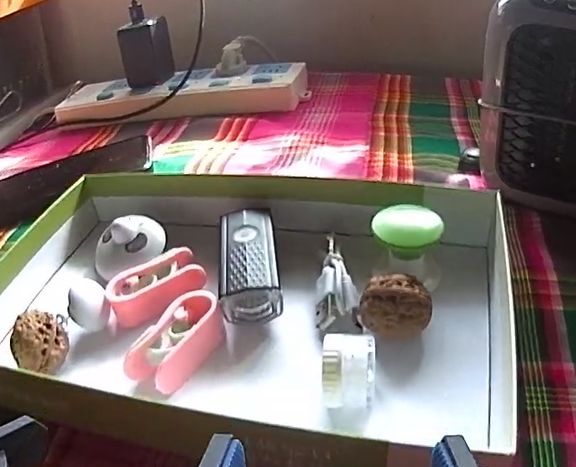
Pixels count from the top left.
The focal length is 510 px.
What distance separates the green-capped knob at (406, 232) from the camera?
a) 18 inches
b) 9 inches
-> b)
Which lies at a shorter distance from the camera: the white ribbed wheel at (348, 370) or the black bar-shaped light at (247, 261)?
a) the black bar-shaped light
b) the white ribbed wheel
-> b)
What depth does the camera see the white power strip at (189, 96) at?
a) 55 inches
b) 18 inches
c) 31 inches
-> b)
